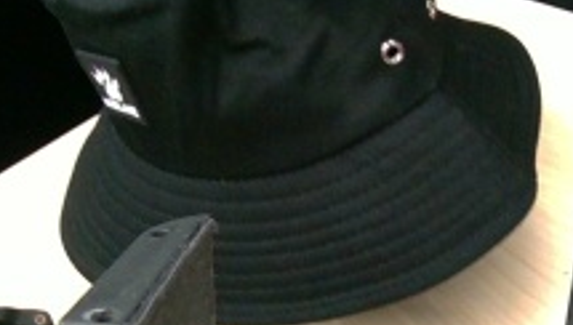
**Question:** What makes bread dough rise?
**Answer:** Gas from the yeast

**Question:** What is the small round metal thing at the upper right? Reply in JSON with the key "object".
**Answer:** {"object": "metal eyelet"}

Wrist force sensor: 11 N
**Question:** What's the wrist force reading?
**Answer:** 11 N

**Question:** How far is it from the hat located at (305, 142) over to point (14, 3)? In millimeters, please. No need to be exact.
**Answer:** I get 1026 mm.

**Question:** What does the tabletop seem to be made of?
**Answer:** It looks like light-coloured wood.

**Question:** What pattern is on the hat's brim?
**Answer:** Curved rows of stitching

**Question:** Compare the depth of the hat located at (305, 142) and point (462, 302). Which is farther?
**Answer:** Point (462, 302) lies farther out.

